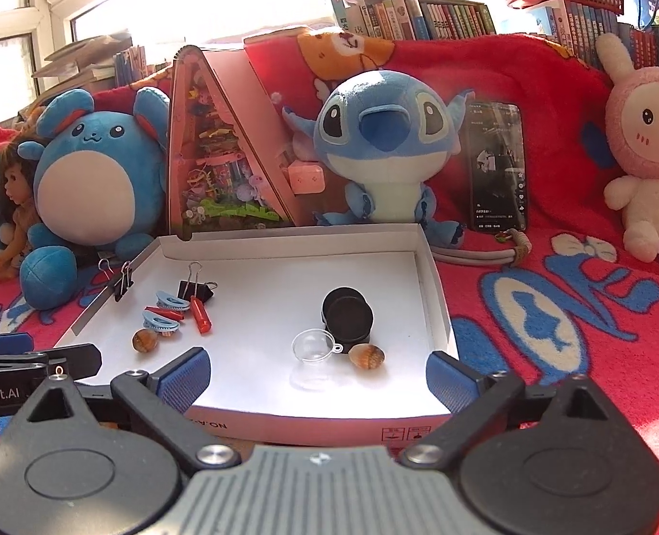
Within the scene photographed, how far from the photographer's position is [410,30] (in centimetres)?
41.1

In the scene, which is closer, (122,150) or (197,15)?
(122,150)

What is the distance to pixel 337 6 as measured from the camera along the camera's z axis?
0.390 metres

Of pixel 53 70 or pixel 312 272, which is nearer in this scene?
pixel 312 272

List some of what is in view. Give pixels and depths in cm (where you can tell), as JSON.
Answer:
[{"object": "blue alien plush", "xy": [384, 142], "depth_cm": 31.8}, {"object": "phone", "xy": [499, 166], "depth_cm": 38.8}, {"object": "clear half dome", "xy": [314, 346]}, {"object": "pink rabbit plush", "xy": [653, 152]}]

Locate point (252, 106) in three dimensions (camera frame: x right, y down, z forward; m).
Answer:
(-0.085, -0.180, 0.367)

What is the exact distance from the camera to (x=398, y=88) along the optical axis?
0.307 metres

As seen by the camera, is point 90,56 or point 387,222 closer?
point 387,222

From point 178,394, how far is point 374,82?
1.041 ft

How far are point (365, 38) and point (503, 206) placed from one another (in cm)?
27.5

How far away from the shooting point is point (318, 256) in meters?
0.376

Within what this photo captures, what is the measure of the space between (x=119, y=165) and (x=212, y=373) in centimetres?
28.0

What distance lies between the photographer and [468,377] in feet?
0.332

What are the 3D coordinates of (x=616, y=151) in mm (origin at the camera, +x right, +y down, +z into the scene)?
(363, -145, 326)

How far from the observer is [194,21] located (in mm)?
573

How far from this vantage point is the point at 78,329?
0.836ft

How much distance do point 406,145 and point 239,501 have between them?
32.4 cm

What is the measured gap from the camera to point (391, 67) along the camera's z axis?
1.296 ft
